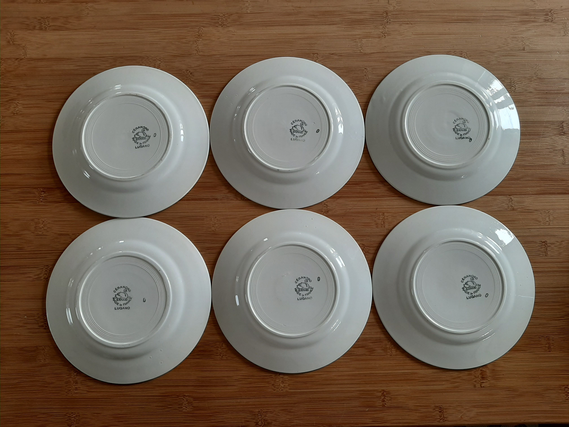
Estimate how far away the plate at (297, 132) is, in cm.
54.1
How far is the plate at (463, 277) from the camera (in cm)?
52.0
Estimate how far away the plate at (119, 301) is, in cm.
51.6
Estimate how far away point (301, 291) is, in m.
0.51
